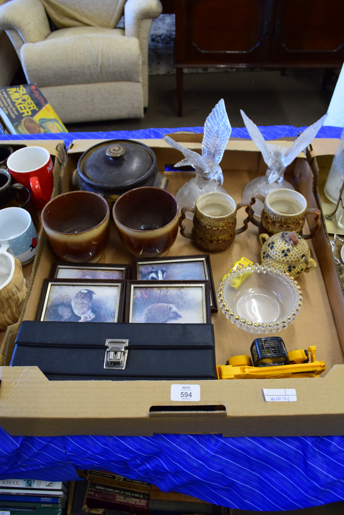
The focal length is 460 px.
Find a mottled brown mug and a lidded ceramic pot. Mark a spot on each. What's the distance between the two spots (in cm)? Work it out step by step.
Mottled brown mug: at (214, 221), depth ≈ 90.4 cm
Lidded ceramic pot: at (117, 168), depth ≈ 93.8 cm
Difference across the image ≈ 22.6 cm
Depth difference = 93.8 − 90.4 = 3.4 cm
Total distance = √(difference across the image² + depth difference²) = √(22.6² + 3.4²) = 22.9 cm
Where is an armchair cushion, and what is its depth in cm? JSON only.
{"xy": [82, 57], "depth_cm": 184.3}
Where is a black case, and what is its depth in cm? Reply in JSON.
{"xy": [140, 348], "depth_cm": 74.0}
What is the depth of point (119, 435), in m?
0.736
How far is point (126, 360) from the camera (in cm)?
72.9
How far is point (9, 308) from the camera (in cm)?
81.0
